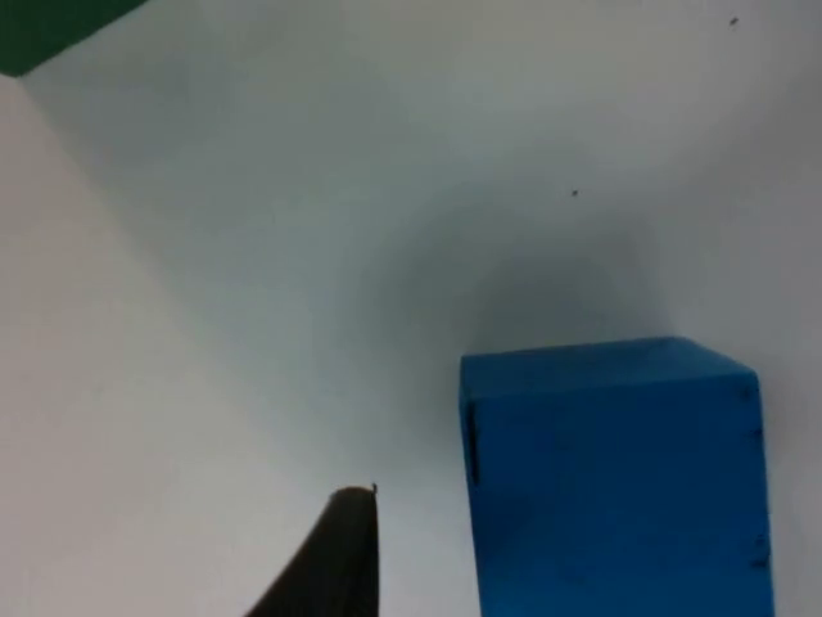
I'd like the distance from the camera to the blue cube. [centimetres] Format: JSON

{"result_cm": 13.1}

